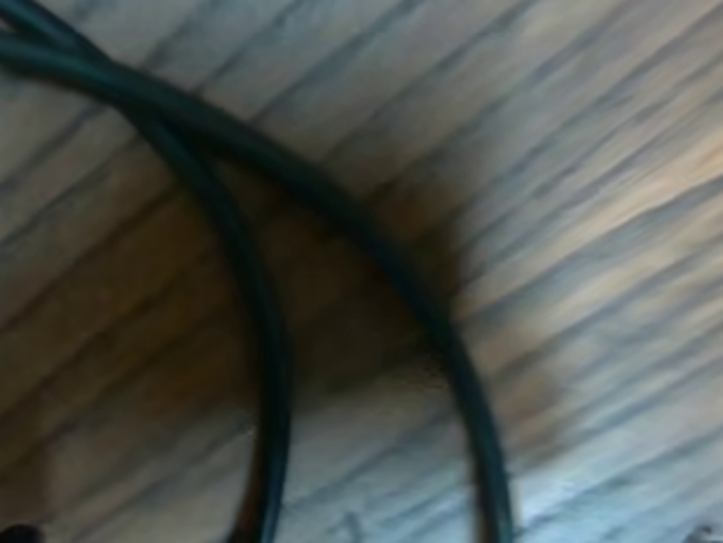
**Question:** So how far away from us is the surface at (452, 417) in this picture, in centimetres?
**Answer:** Roughly 11.1 cm from the viewpoint.

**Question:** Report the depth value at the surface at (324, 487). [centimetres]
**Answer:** That's 11.0 cm.

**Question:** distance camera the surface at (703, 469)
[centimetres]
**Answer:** The depth is 11.7 cm.

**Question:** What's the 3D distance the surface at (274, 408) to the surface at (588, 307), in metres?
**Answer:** It comes to 0.047 m.

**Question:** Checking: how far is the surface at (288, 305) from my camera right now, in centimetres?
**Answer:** Maybe 10.5 cm.

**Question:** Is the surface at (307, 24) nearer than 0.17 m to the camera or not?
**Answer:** yes

